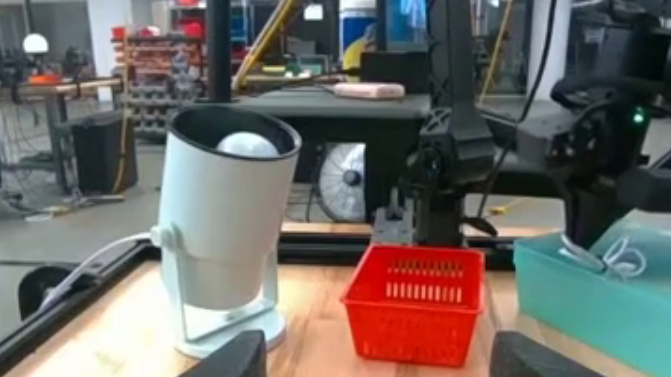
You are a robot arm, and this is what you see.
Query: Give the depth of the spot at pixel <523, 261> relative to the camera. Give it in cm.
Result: It's roughly 57.4 cm from the lens.
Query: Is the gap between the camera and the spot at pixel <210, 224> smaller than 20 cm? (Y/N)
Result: N
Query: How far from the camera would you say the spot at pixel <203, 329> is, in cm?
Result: Estimated at 52.1 cm.
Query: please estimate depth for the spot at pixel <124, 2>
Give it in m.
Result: 4.410 m or so.
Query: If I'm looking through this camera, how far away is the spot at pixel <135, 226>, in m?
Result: The depth is 3.554 m.
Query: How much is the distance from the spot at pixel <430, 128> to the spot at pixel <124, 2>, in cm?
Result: Around 424.3 cm.
